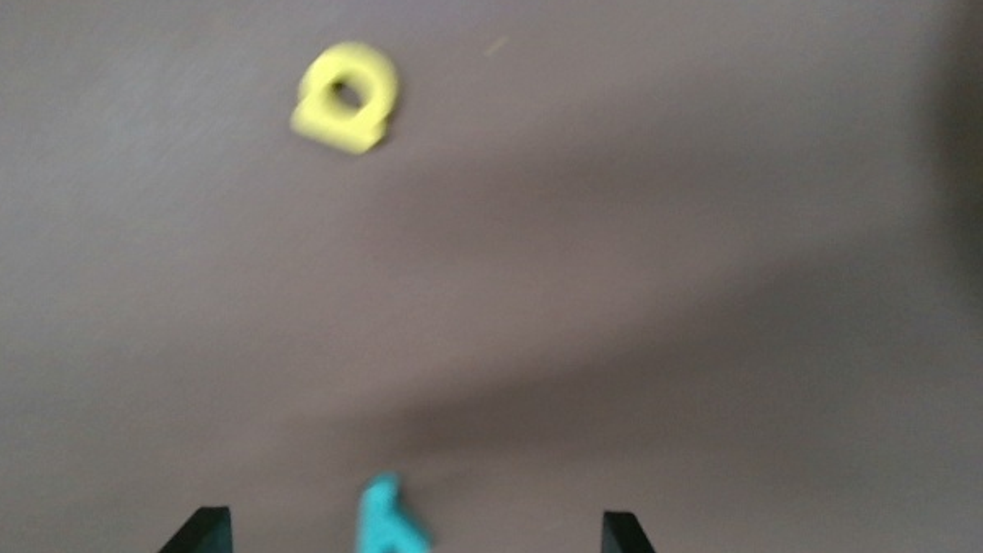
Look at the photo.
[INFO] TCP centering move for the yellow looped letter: Left by 2.0 cm / up by 12.2 cm.
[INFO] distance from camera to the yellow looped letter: 17.7 cm.
